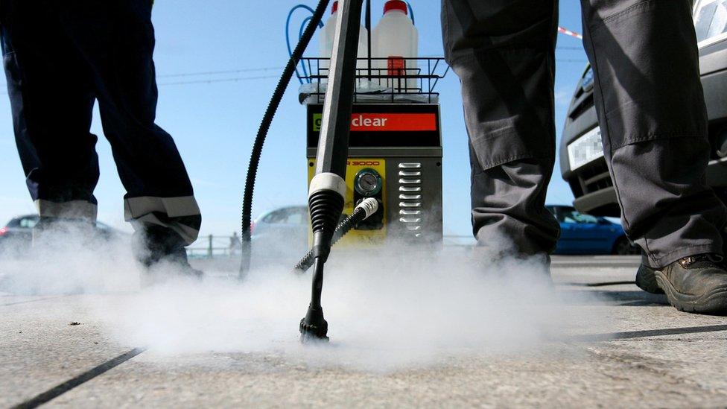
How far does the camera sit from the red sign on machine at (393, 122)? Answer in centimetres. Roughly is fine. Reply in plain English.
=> I'd say 238 cm.
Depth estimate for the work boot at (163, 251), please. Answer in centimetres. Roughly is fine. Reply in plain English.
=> Approximately 214 cm.
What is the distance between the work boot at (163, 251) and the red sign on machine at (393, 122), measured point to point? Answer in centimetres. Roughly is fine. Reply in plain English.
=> About 82 cm.
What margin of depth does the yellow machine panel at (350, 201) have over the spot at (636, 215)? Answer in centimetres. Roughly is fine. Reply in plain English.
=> About 61 cm further away.
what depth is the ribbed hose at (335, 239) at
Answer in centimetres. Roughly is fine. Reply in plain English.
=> It's roughly 197 cm from the lens.
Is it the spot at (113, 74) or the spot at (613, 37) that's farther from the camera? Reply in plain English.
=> I think the spot at (113, 74).
